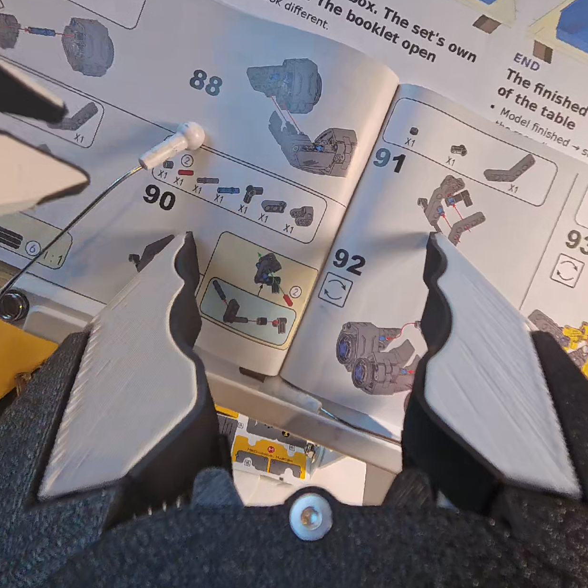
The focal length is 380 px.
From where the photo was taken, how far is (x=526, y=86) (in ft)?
0.456

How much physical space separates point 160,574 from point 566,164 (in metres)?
0.172

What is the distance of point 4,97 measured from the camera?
0.100 meters

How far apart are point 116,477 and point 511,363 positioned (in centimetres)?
7.6

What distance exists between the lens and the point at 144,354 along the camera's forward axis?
0.084 m

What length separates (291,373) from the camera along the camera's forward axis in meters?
0.154

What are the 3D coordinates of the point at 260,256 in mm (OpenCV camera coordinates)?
(-12, -15, 143)

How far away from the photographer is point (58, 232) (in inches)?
6.11

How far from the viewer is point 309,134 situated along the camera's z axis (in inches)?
5.36

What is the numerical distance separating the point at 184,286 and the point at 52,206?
90mm

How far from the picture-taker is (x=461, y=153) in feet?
0.456

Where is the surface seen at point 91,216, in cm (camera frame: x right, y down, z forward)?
(-7.8, -3.1, 15.2)

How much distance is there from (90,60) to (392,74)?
11.7 centimetres

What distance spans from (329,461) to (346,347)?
15.6 cm

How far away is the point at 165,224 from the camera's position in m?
0.145

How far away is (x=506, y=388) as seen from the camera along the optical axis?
0.241 feet

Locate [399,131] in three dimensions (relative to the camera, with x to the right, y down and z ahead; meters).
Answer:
(0.041, -0.062, 0.140)
